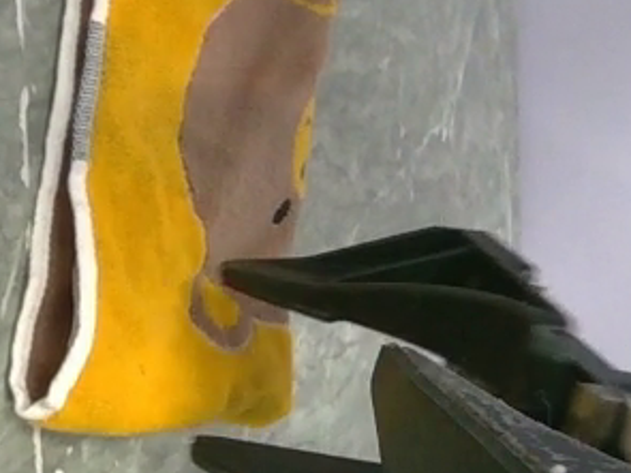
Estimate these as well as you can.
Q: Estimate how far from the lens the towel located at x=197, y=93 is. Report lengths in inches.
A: Around 12.9 inches.
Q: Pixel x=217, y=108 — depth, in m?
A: It's 0.338 metres away.
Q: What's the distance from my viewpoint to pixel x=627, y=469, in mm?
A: Depth: 99 millimetres.
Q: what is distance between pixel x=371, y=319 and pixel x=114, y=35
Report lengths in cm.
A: It comes to 12.3 centimetres.
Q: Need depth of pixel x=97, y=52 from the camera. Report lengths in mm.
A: Looks like 288 millimetres.
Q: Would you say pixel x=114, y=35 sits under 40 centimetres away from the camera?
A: Yep.
